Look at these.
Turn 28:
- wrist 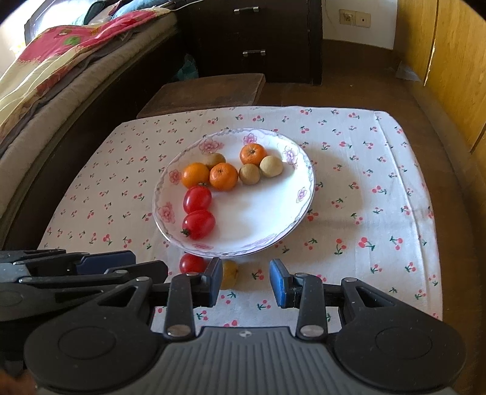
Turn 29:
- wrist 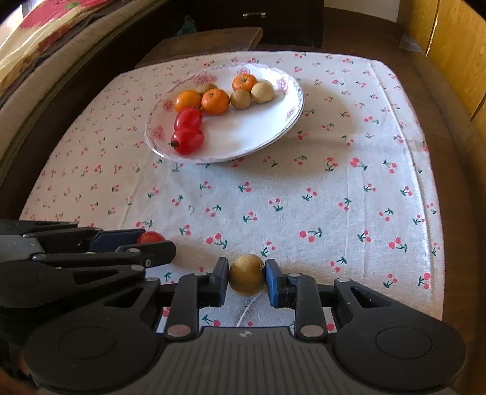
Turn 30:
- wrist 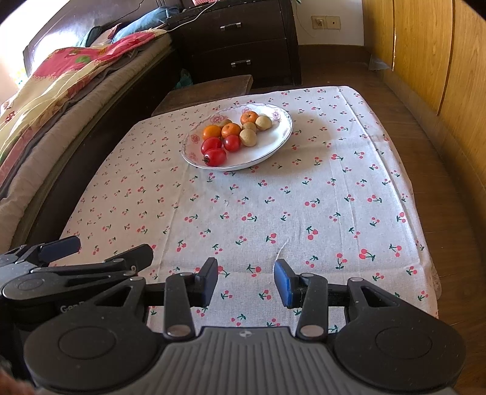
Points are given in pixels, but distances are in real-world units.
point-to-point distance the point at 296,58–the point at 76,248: 110.2 centimetres.
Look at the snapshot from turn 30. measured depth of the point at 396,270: 19.6 centimetres.
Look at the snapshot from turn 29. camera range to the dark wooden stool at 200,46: 39.6 centimetres.
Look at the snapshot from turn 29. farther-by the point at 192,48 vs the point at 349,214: 20.9 centimetres.
